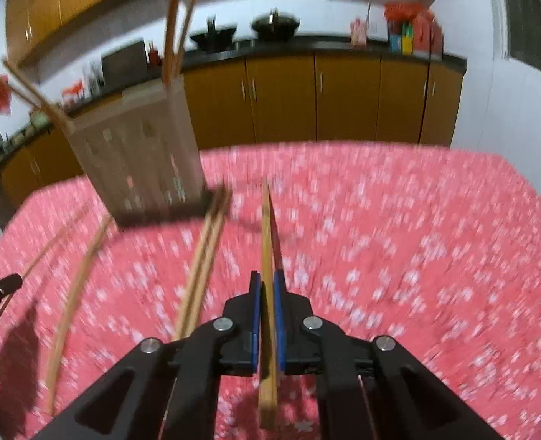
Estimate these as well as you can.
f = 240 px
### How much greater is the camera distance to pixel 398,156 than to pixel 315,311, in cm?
Close to 16.5 centimeters.

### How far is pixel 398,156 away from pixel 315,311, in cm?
They're about 29.1 centimeters apart.

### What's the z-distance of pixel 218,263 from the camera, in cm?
20.5 centimeters.

